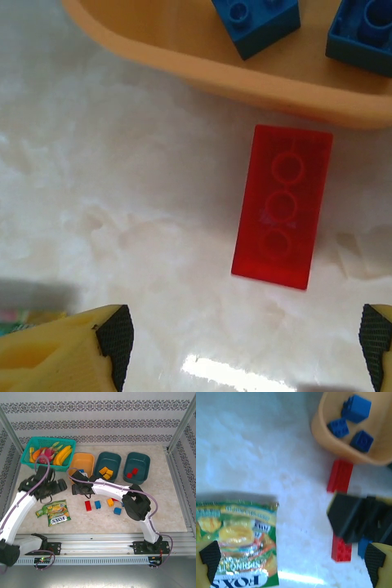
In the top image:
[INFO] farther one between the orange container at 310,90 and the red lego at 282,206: The red lego.
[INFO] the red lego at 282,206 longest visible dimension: 6 cm.
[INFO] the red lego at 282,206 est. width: 3 cm.
